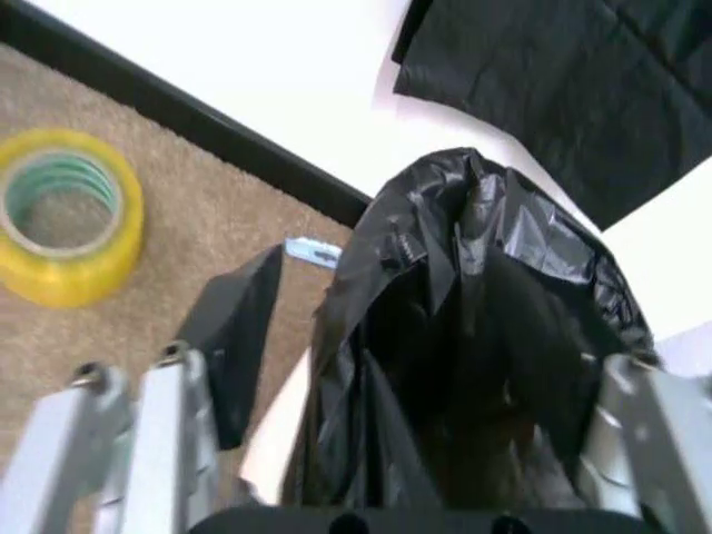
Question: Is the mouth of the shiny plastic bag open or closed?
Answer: It is open.

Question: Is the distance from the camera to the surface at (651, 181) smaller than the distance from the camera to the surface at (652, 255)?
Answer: Yes.

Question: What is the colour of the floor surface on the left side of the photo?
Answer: The floor surface is a brownish beige.

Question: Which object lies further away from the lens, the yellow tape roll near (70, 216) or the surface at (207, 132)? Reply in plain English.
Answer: Of the yellow tape roll near (70, 216) and the surface at (207, 132), the one with the larger depth is the surface at (207, 132).

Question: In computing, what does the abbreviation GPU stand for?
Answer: Graphics processing unit.

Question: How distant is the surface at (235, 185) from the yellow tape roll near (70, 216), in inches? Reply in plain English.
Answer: The distance of the yellow tape roll near (70, 216) from the surface at (235, 185) is about 6.7 inches.

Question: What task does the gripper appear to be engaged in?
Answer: The gripper appears to be handling a bin lined with a plastic bag, possibly to fit or adjust the liner.

